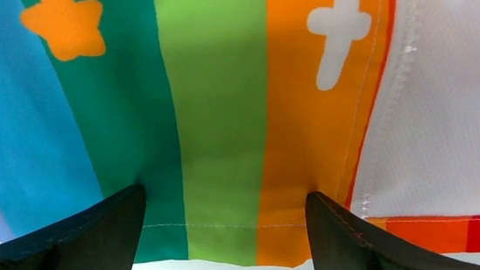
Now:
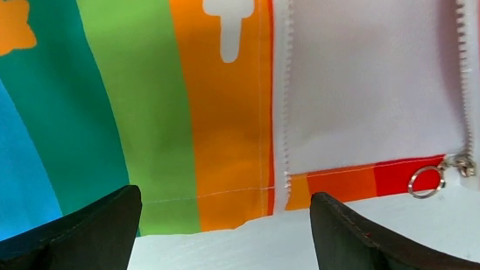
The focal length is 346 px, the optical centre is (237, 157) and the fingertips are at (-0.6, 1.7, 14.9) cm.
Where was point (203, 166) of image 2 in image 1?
[270, 197]
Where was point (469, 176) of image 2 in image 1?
out of view
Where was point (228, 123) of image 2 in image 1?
[307, 154]
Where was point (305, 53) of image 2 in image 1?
[418, 86]
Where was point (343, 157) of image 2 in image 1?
[435, 205]
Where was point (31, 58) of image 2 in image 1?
[97, 66]
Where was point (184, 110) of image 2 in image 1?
[259, 135]
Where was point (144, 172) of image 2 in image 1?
[201, 192]
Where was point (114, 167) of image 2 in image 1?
[169, 183]
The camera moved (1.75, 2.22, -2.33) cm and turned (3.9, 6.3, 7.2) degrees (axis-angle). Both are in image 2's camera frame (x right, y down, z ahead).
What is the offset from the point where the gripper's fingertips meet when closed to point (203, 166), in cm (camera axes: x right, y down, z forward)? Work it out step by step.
In image 1: (270, 197)
Lens distortion: small
With the camera's turn undone = (270, 197) rotated by (-3.9, -6.3, -7.2) degrees = (238, 219)
Disparity in y = 219 - 166 = 53 px
Pixels from centre = 219 - 157 = 62 px
Depth = (focal length * move down - pixels from centre * move ahead) / disparity = (346 * 2.22 - 62 * (-2.33)) / 53 = (768.12 - (-144.46)) / 53 = 912.58 / 53 = 17.2 cm
Right of the camera = (x - centre x) * depth / focal length = (203 - 237) * 17.2 / 346 = -1.7 cm
Down from the camera = (y - centre y) * depth / focal length = (166 - 157) * 17.2 / 346 = 0.4 cm
Offset = (right, down, depth) - fingertips = (-1.7, 0.4, 17.2) - (-0.6, 1.7, 14.9) = (-1.1, -1.3, 2.3) cm
Would closing now pinch that exact spot? no
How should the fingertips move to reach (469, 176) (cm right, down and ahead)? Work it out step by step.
In image 1: out of view, so can't triangulate
Depth ~ 19.3 cm
Right of the camera ~ 13.1 cm
Down from the camera ~ 1.1 cm
Offset = (right, down, depth) - fingertips = (13.1, 1.1, 19.3) - (-0.6, 1.7, 14.9) = (13.7, -0.6, 4.4) cm
Would closing now pinch that exact spot? no
